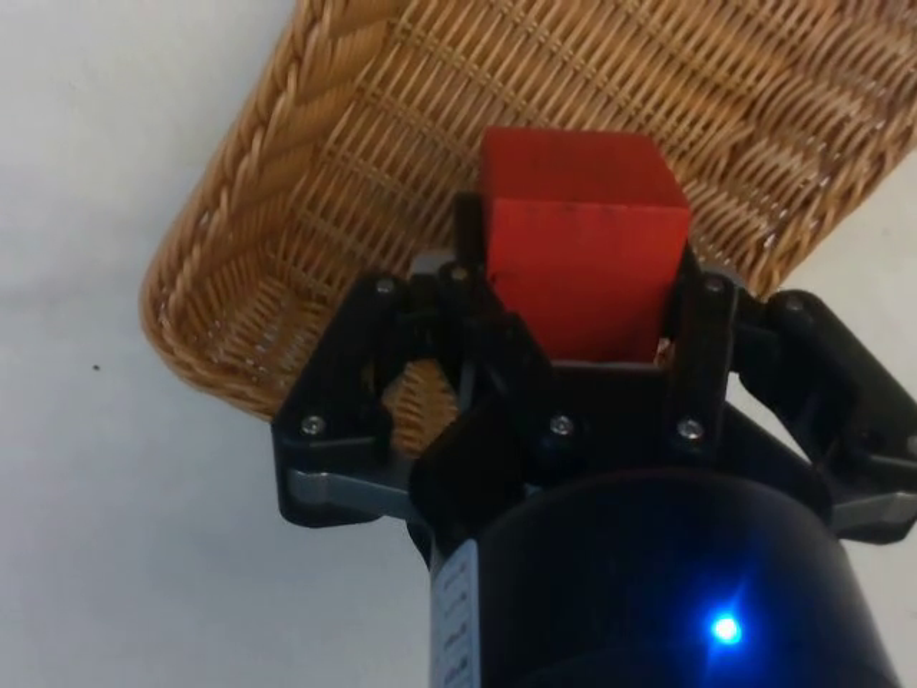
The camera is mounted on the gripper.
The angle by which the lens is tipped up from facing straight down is 29°.
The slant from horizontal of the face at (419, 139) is 4°.
